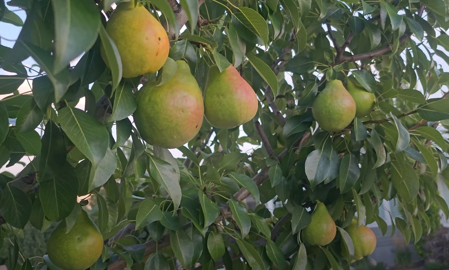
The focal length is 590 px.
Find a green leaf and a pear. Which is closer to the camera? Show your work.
Green leaf: pixel (111, 57), depth ≈ 55.4 cm
Pear: pixel (170, 110), depth ≈ 69.2 cm
Depths: 55.4 < 69.2
Answer: green leaf
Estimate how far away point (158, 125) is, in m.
0.69
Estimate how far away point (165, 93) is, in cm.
69.6
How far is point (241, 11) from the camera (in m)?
0.78
